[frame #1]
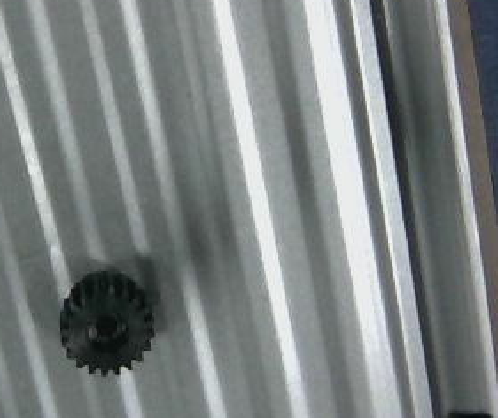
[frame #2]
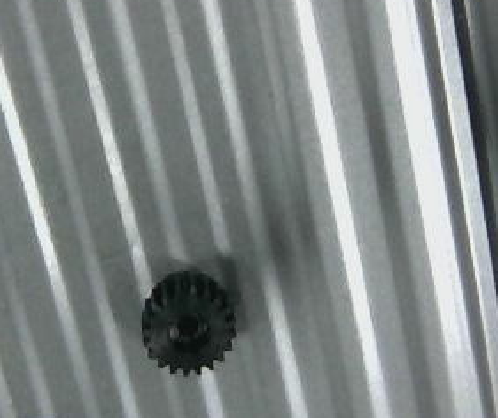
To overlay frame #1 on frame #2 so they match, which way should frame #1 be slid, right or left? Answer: Right.
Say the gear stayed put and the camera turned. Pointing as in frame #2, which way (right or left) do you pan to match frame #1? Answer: Right.
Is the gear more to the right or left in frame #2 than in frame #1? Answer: Right.
